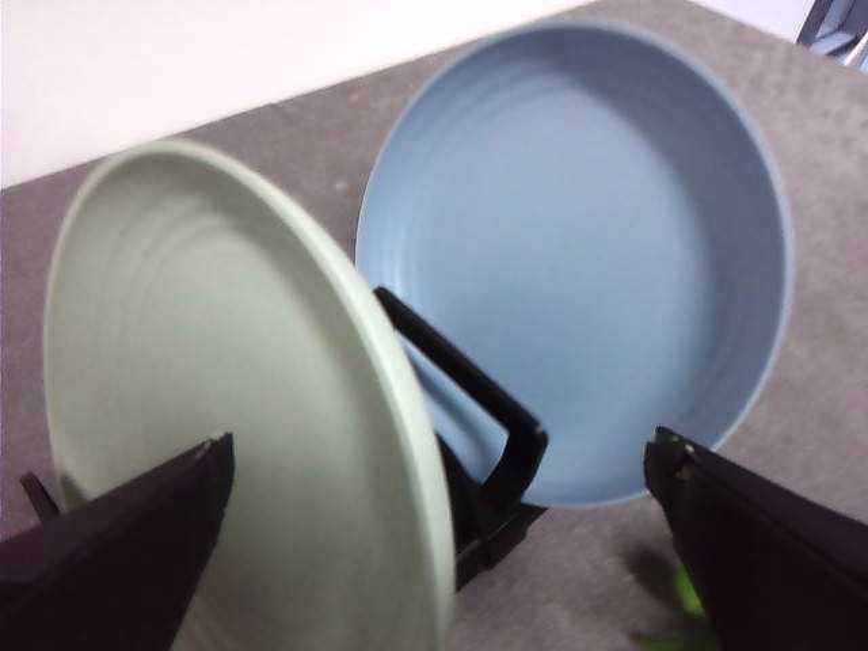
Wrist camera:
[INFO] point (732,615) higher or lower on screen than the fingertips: lower
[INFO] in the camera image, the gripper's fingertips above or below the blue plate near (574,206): below
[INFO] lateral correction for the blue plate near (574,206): right 58 millimetres
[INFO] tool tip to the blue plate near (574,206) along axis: 161 millimetres
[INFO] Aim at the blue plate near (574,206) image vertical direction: up
